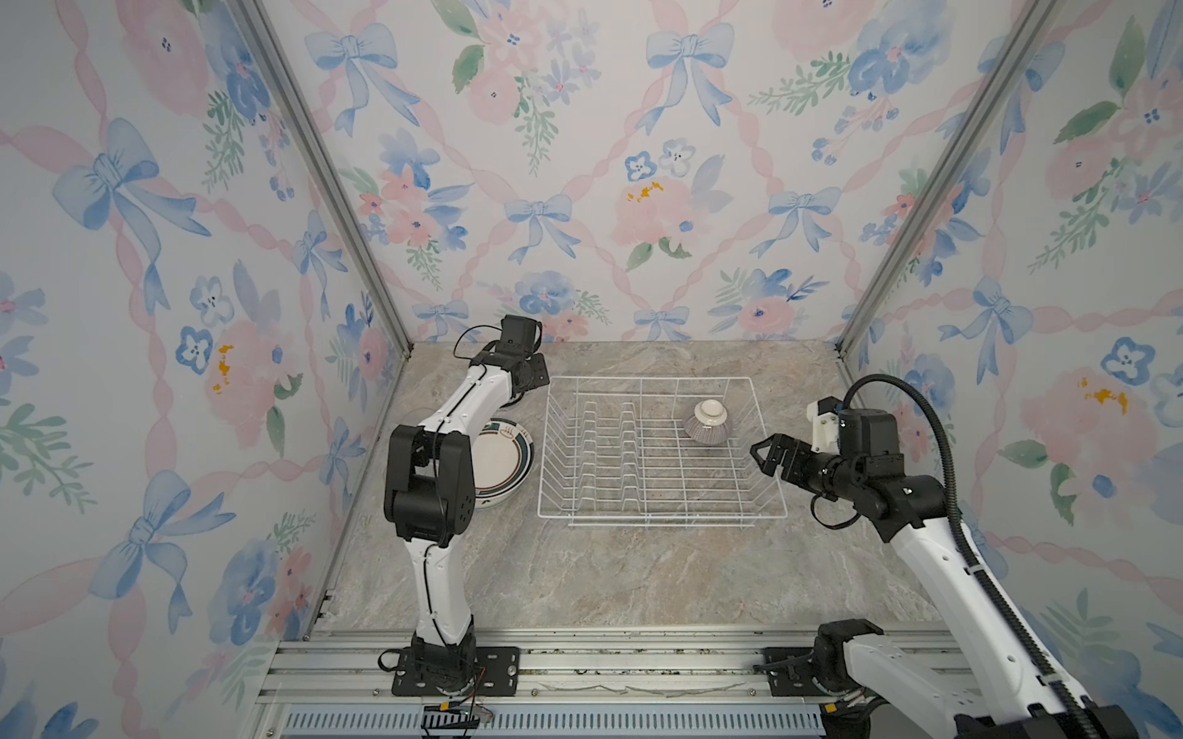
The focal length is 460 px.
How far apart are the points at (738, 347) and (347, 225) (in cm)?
95.7
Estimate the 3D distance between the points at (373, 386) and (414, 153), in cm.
54.2
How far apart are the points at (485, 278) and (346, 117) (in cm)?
39.8
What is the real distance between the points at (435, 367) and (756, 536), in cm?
85.6
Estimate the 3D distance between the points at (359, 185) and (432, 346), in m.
0.425
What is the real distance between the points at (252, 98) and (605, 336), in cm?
82.1
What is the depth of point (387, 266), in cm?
107.5
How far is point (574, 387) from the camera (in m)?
1.143
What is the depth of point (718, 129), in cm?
85.1
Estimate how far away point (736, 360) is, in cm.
119.6
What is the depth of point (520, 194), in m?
0.948
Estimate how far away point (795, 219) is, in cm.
98.5
